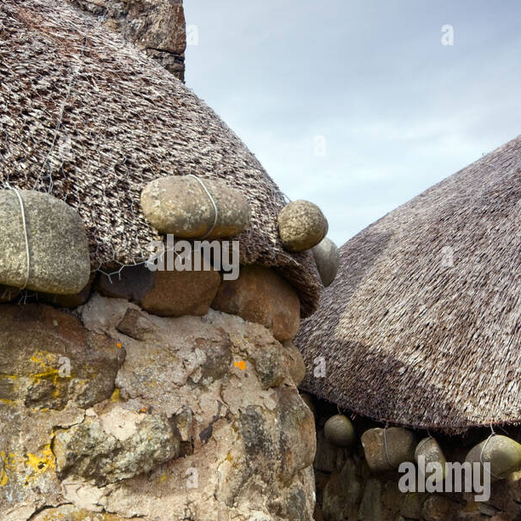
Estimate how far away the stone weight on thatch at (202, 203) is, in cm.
194.1
